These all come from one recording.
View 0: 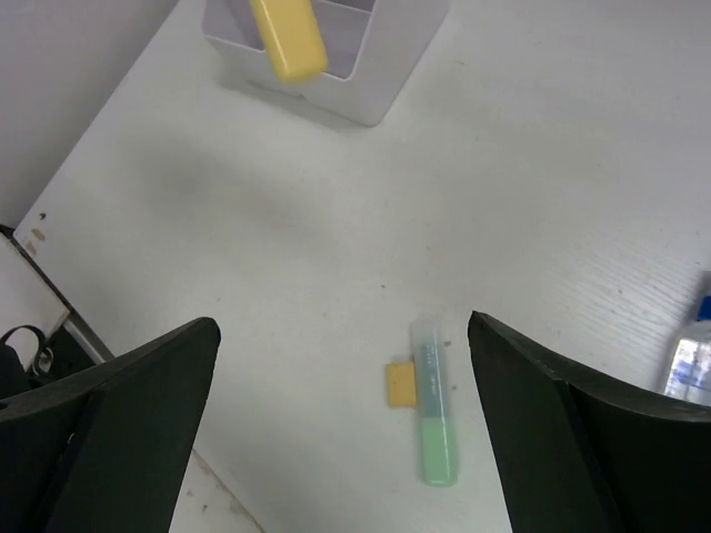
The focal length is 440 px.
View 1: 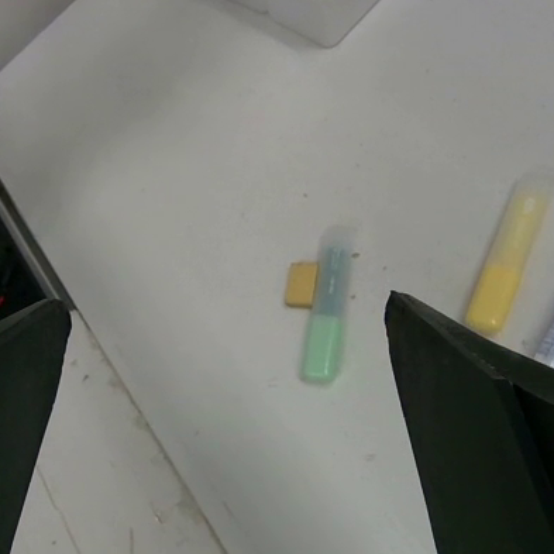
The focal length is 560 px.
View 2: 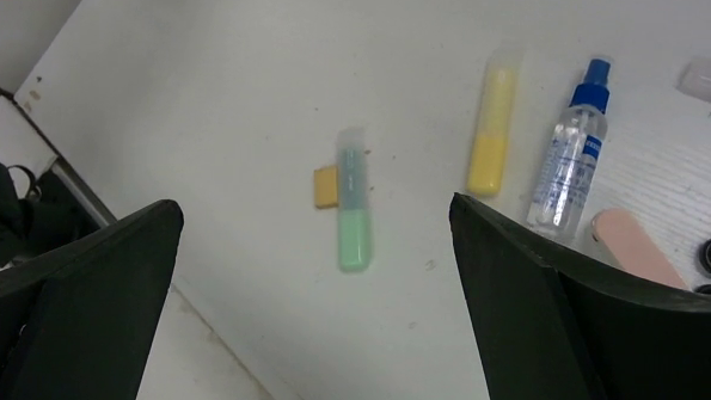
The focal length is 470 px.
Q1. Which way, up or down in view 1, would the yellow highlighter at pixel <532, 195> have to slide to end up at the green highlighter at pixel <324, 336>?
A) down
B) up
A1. A)

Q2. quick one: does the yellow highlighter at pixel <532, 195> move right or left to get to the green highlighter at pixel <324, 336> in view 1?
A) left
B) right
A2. A)

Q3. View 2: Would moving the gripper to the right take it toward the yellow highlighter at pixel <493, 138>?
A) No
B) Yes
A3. B)

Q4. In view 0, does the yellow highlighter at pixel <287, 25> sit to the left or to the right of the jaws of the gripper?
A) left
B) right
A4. A)

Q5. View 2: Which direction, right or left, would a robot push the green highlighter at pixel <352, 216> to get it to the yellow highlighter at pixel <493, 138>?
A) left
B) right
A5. B)

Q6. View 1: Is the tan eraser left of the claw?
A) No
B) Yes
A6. A)

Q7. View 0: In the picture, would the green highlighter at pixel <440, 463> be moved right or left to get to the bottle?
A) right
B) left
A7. A)

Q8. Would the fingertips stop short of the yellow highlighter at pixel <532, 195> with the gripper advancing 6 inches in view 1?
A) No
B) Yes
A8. B)

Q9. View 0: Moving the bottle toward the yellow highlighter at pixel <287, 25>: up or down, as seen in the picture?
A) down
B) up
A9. B)

